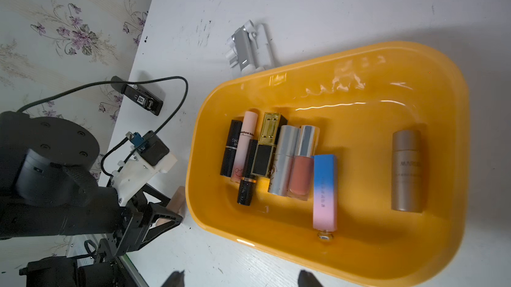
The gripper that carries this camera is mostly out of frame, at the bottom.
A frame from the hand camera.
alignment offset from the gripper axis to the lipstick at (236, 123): left 3 millimeters and up 8 millimeters
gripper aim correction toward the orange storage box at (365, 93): right 124 millimeters and up 56 millimeters
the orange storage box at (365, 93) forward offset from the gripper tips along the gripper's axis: 150 millimeters
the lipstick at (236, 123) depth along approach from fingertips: 217 millimeters
